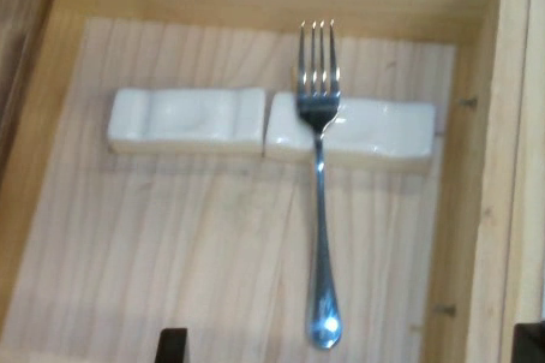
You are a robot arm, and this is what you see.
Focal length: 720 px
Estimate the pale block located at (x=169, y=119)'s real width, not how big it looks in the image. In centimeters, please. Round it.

4 centimeters

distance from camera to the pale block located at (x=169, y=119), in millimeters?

481 millimeters

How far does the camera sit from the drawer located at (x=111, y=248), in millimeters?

480 millimeters

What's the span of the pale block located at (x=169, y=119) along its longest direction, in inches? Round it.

4 inches

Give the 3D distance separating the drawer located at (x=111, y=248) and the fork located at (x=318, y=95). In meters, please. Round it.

0.17 meters

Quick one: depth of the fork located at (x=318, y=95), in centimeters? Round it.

46 centimeters

